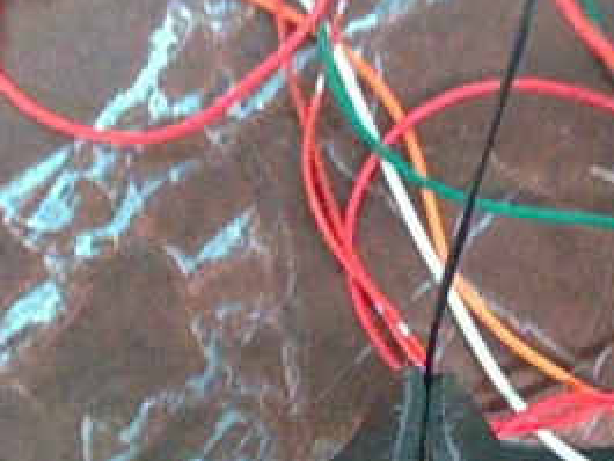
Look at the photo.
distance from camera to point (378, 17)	18 cm
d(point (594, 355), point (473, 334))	2 cm
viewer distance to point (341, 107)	17 cm
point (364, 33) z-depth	18 cm
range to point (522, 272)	16 cm
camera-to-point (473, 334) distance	16 cm
